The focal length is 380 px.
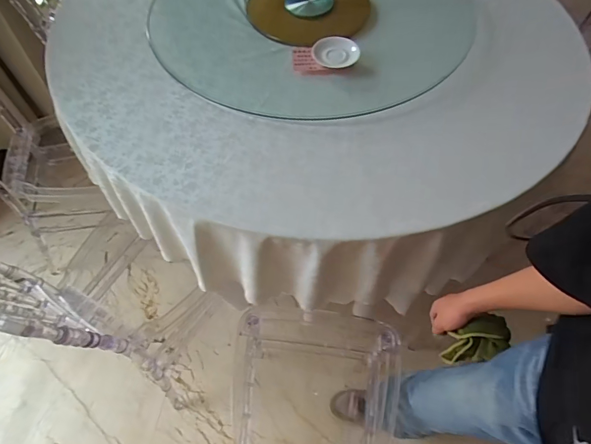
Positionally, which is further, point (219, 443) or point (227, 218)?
point (219, 443)

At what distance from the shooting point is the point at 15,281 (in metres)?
0.88

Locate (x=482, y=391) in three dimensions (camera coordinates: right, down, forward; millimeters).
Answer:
(318, 289, 639)

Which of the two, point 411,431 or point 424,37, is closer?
point 411,431

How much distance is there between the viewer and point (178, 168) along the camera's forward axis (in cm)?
87.1

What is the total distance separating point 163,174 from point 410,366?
1.17 m

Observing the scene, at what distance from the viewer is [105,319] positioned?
993 millimetres

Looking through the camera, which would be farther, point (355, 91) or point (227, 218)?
point (355, 91)

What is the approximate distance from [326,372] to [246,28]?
1.21 meters

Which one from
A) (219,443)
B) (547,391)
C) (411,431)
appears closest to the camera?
(547,391)

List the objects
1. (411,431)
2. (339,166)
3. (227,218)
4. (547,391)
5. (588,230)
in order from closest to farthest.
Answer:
(588,230) → (547,391) → (227,218) → (339,166) → (411,431)

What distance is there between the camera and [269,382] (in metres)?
1.38

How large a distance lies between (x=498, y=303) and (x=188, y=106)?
0.83m

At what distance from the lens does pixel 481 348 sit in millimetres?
674

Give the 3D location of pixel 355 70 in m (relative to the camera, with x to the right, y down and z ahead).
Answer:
(0.168, -0.423, 1.048)

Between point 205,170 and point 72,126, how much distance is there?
373 millimetres

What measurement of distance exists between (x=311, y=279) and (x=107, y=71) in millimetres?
794

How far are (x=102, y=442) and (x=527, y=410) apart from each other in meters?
1.32

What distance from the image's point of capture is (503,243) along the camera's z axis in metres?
1.16

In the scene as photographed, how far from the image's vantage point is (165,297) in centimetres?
156.8

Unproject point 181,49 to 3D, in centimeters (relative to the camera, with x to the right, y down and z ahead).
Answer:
(-33.1, -50.2, 109.4)

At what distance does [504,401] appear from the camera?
1.955 ft

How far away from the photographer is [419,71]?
1273mm
